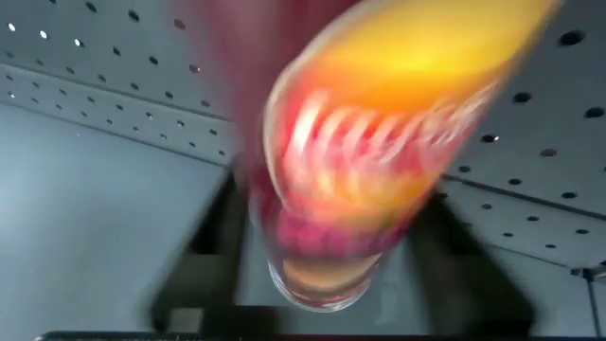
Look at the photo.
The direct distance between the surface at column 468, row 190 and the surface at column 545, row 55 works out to 3.8 in.
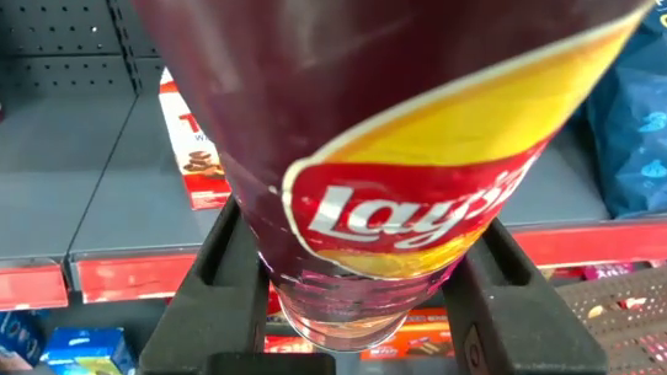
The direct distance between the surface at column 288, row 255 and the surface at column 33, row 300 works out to 16.2 in.
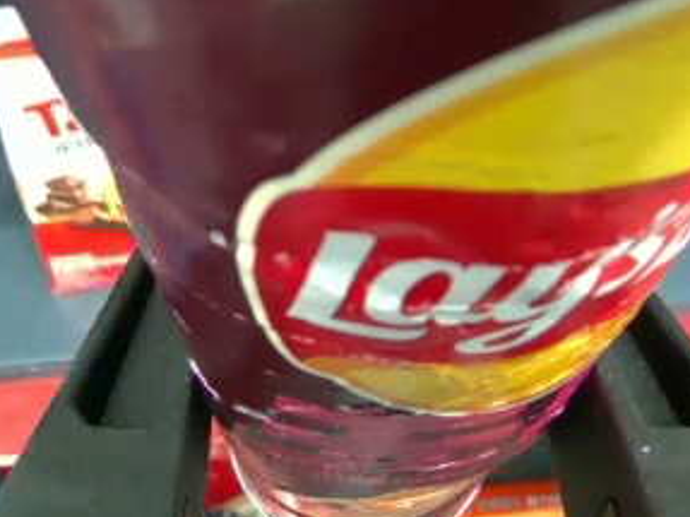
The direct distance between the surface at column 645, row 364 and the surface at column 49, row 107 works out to 11.5 in.
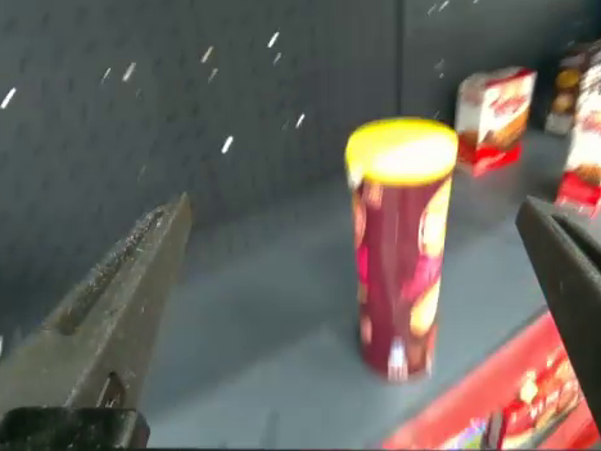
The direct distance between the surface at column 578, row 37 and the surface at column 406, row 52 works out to 17.6 in.
